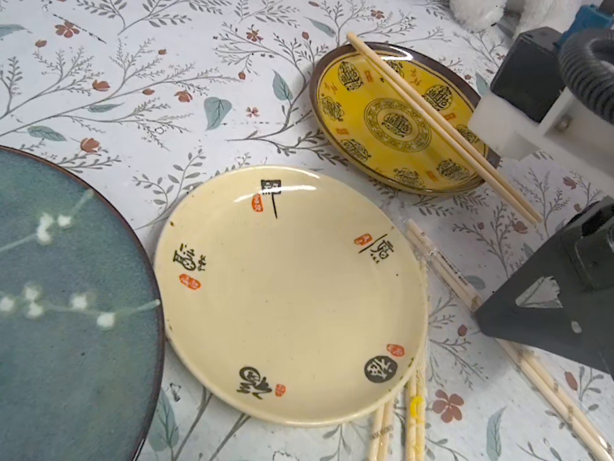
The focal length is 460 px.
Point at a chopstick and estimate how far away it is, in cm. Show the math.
Position in the image: (472, 156)
Opposite edges: (347, 36), (540, 222)
Apparent size = sqrt((540 - 347)^2 + (222 - 36)^2) = 268 px
Real size: about 19.5 cm
Depth = focal length * real size / apparent size = 460 * 19.5 / 268 = 33.5 cm
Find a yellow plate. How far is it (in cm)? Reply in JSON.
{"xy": [372, 125], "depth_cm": 34.3}
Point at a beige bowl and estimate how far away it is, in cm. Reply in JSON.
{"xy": [291, 281], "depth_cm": 25.3}
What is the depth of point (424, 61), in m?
0.378
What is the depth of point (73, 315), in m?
0.213
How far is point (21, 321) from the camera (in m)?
0.209
